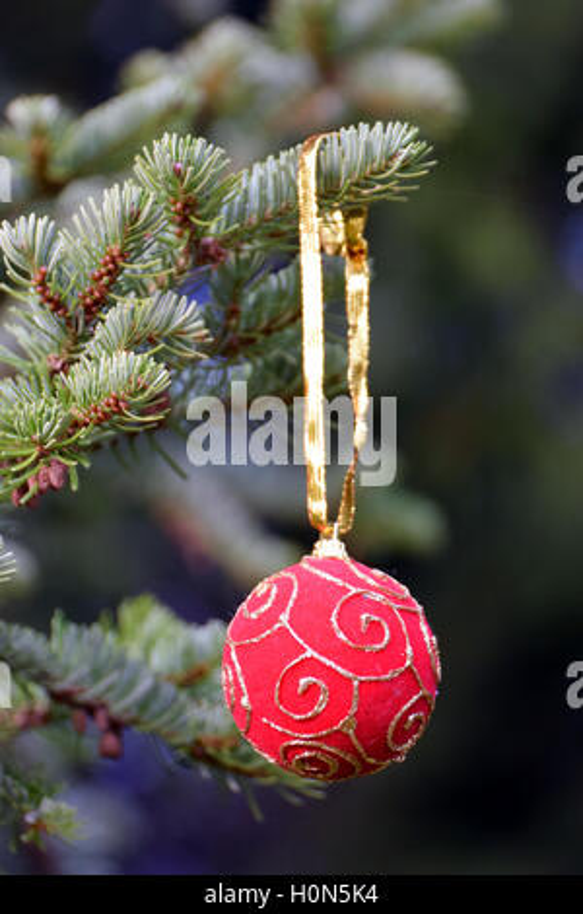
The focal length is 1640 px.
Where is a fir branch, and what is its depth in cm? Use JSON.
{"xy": [339, 179], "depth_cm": 45.1}
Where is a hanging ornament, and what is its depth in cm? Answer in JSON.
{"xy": [333, 607], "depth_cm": 44.6}
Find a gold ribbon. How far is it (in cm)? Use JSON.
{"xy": [313, 341], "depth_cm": 45.3}
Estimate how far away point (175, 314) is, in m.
0.429
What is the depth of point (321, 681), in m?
0.440
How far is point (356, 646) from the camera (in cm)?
44.2
